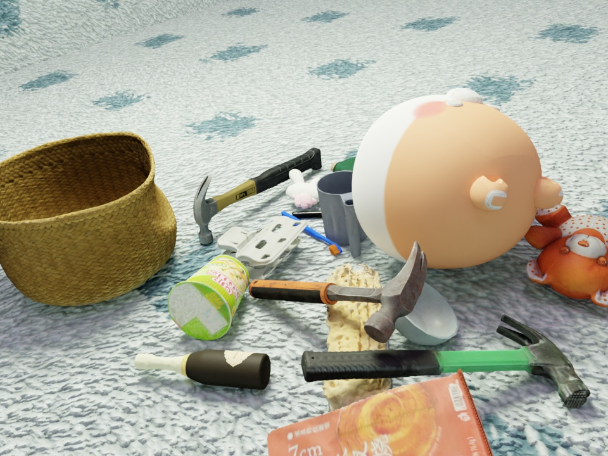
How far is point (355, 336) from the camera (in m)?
0.73
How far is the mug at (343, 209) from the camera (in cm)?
97.6
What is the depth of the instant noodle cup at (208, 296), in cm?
85.9
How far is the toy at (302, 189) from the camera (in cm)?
112.5
